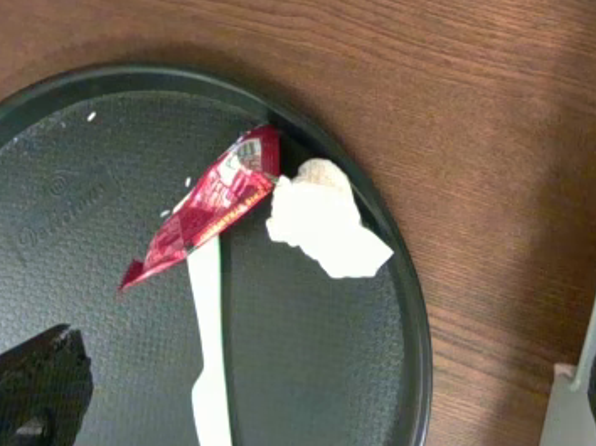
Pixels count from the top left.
[request] Would the NumPy slice img[:, img.shape[1] // 2:] include the part of the shallow black tray at pixel 47,191?
(A) no
(B) yes
[reply] A
[request] To come at the red wrapper from its side facing the gripper, should you approach it from its right or left, in the camera's view?
(A) left
(B) right
[reply] B
